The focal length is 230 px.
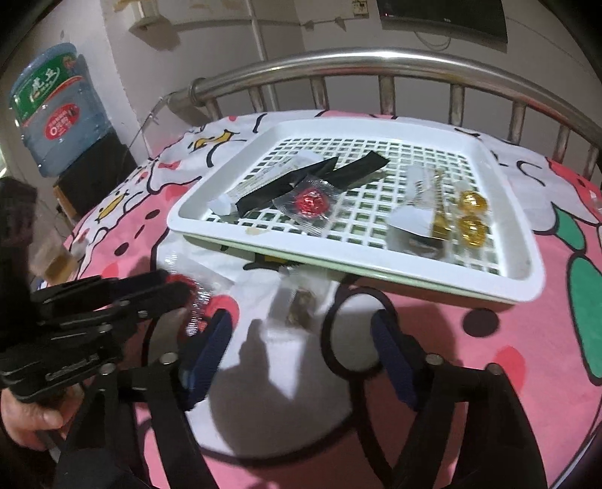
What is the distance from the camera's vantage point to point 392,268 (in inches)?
4.44

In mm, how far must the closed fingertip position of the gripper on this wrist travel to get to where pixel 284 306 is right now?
27

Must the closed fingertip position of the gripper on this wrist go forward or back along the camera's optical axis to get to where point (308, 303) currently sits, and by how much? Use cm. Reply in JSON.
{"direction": "forward", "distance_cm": 2.3}

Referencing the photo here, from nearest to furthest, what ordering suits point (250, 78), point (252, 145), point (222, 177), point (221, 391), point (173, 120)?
point (221, 391) → point (222, 177) → point (252, 145) → point (250, 78) → point (173, 120)

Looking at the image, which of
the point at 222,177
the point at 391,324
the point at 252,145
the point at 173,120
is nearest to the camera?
the point at 391,324

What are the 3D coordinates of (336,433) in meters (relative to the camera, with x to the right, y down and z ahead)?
(0.020, 0.097, 0.094)

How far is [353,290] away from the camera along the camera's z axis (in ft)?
0.498

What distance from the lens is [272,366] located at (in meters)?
0.127

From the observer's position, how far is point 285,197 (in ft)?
0.616

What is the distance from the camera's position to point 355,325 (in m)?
0.135

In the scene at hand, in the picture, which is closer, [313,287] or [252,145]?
[313,287]

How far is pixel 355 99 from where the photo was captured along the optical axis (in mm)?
1180

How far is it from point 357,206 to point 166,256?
0.187 meters

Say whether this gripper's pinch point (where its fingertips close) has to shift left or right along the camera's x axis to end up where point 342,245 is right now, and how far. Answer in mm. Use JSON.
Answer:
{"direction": "right", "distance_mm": 23}

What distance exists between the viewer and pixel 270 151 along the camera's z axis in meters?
0.304

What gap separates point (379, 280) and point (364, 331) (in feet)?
0.128

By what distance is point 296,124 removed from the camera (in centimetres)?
31.6

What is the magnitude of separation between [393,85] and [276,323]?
43.5 centimetres

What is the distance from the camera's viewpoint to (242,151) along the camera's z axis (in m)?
0.270

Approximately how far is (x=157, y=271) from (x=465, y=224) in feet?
0.758

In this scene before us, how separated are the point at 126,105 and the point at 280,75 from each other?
39.6cm

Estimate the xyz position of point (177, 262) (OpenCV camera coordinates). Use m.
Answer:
(-0.115, 0.010, 0.198)

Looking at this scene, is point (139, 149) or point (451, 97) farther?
point (139, 149)

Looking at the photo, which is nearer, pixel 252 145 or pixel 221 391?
pixel 221 391

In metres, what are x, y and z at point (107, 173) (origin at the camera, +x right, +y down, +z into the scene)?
(-0.537, -0.220, 0.456)

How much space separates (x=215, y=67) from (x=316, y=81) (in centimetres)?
47.3

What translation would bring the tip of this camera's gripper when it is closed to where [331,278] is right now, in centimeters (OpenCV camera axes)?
(2.2, -1.8, 3.2)
